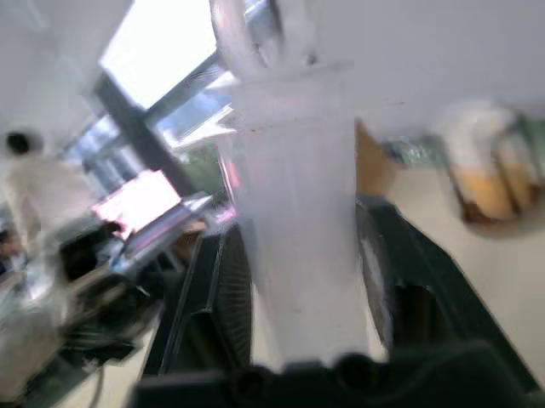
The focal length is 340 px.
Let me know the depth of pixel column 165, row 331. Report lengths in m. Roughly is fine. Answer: Approximately 0.06 meters
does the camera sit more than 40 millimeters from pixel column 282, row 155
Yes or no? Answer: Yes
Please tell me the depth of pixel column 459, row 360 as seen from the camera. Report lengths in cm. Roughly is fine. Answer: Approximately 6 centimeters
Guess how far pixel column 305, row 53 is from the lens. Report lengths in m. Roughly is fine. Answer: Approximately 0.08 meters
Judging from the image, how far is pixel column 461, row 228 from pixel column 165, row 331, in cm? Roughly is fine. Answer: Approximately 43 centimeters
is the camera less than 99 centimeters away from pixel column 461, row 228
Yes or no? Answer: Yes
